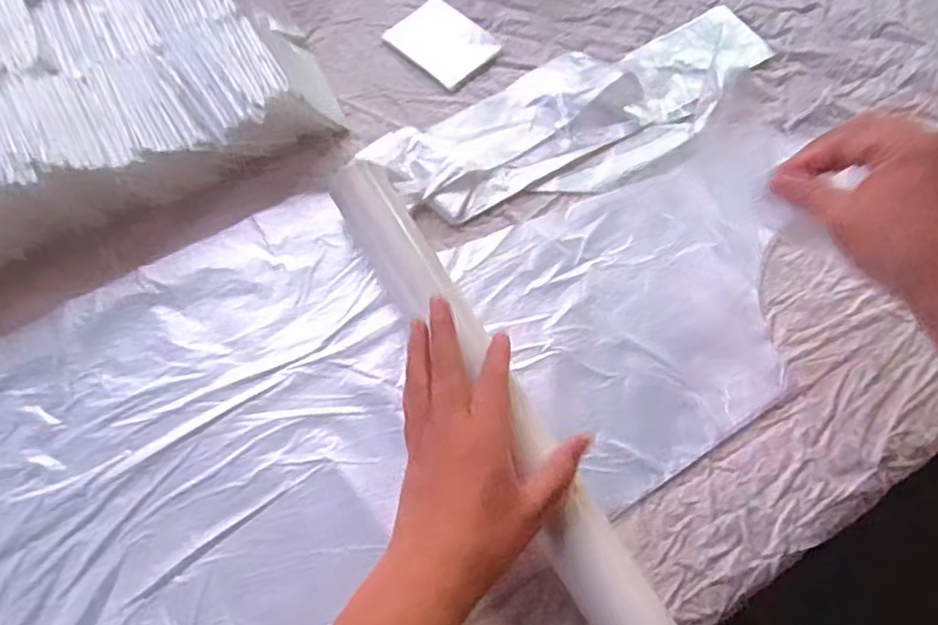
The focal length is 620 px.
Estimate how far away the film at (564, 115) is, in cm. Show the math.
Opposite edges: (407, 202), (765, 40)
Physical span ≈ 30.3 cm
Apparent span = √((765 - 407)² + (202 - 40)²) = 393 px
Depth = focal length × physical span / apparent span = 620 × 30.3 / 393 = 47.8 cm
